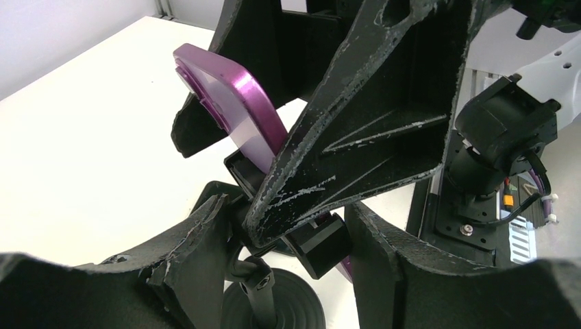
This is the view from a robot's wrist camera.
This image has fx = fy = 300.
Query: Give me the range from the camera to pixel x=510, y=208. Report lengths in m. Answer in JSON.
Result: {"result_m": 0.383}
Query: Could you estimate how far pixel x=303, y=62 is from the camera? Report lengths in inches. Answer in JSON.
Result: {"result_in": 6.5}
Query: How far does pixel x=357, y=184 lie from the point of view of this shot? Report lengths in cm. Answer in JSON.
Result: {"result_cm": 11.4}
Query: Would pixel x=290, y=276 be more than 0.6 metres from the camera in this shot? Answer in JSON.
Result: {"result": false}
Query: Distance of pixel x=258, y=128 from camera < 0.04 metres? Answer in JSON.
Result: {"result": false}
